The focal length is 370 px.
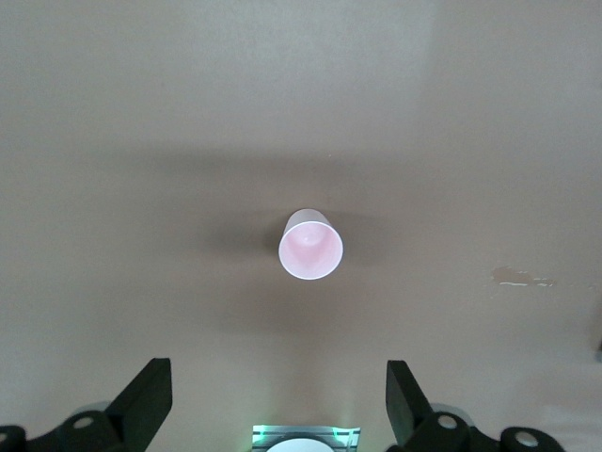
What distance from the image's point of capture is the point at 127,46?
1.374 feet

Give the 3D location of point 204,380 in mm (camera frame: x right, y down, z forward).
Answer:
(-166, 252, 607)

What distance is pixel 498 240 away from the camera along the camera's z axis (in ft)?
1.78

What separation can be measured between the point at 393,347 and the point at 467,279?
0.16m

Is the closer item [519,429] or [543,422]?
[519,429]

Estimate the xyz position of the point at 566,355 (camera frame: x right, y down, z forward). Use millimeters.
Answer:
(460, 219, 632)

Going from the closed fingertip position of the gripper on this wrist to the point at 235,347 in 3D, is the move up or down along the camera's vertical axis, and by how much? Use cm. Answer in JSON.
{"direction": "down", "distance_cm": 12.7}

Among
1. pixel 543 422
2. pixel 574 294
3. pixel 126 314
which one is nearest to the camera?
pixel 126 314

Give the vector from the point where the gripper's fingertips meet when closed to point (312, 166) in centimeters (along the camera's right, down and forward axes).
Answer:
(2.2, -14.7, 31.9)

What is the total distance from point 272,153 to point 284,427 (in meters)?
0.49

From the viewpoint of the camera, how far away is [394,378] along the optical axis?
5.38 inches

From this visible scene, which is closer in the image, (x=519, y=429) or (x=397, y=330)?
(x=519, y=429)

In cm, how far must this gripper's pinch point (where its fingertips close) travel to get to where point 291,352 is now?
45.3

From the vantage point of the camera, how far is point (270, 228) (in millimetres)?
513

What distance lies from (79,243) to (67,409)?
0.32 meters

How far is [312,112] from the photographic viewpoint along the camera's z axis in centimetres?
45.8

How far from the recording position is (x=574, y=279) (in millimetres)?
576

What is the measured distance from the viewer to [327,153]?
479 mm

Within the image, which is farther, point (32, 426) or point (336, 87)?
point (32, 426)

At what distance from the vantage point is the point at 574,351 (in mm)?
631

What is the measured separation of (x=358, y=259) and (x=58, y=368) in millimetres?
509

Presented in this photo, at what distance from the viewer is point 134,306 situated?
546 millimetres

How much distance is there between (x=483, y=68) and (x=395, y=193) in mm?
187

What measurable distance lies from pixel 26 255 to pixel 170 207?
0.22 m

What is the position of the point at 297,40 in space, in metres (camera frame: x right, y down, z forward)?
(-0.007, -0.223, 0.427)

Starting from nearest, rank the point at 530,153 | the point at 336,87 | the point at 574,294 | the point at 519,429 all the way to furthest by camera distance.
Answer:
1. the point at 519,429
2. the point at 336,87
3. the point at 530,153
4. the point at 574,294

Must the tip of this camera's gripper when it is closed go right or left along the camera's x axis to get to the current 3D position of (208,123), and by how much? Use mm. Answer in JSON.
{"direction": "left", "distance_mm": 109}
